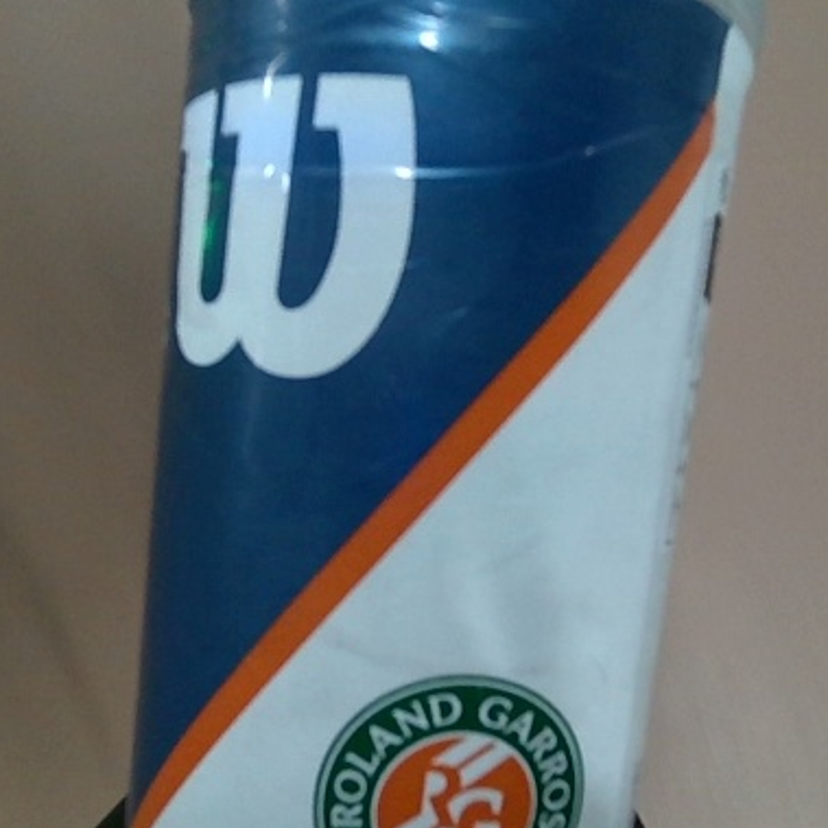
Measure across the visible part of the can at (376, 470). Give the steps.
Real span ≈ 6.3 cm
Opposite edges: (159, 453), (678, 494)
Span in pixels = √((678 − 159)² + (494 − 453)²) = 521 px
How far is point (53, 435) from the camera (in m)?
0.300
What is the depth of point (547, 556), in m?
0.095
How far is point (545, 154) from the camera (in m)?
0.087
